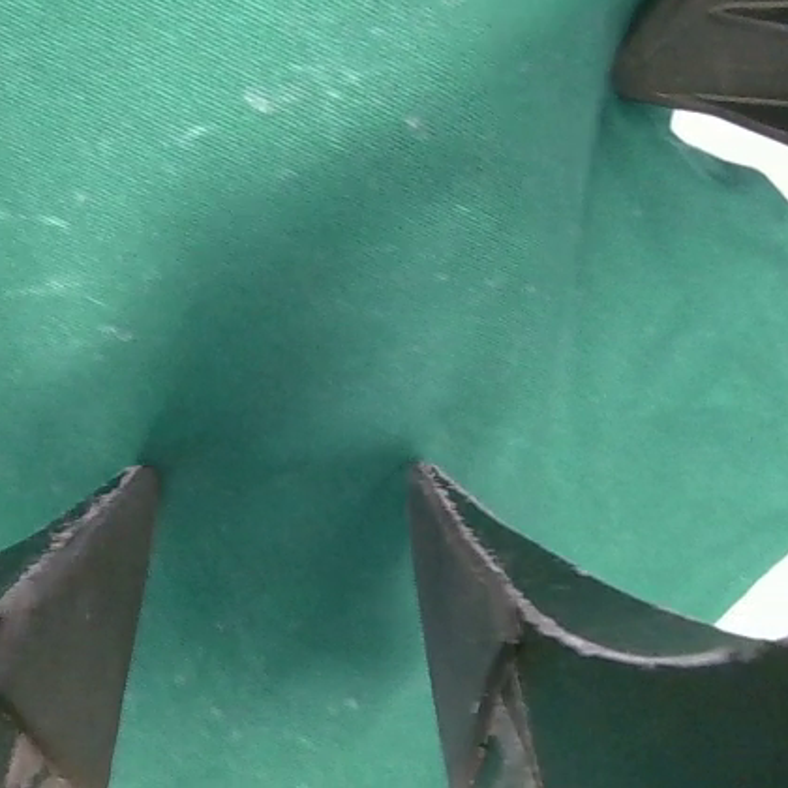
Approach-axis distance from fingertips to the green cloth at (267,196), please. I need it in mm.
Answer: 25 millimetres
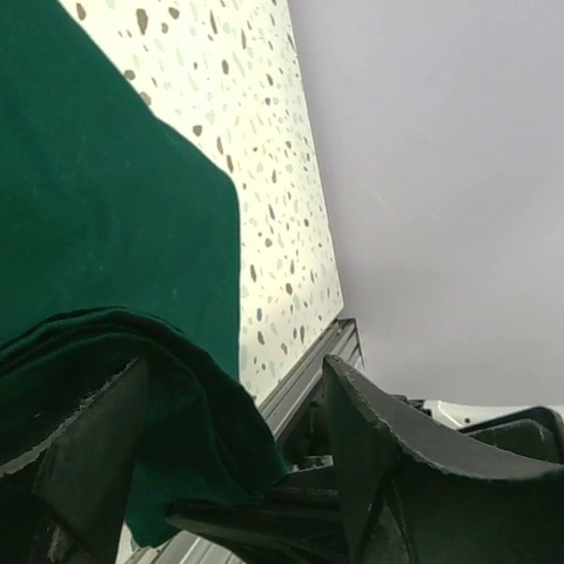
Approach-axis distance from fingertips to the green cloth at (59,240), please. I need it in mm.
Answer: 74 millimetres
